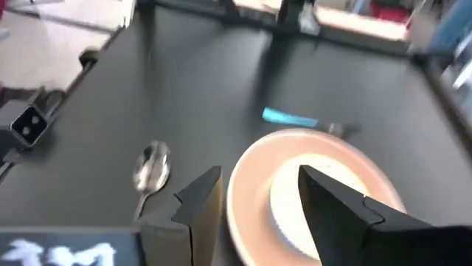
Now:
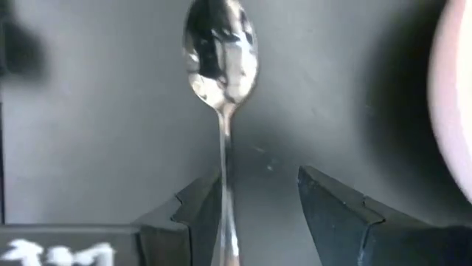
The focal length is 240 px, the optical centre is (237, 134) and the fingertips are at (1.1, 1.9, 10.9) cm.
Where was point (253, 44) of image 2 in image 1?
[168, 165]
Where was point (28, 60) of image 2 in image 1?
[47, 141]
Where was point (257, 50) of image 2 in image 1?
[171, 170]
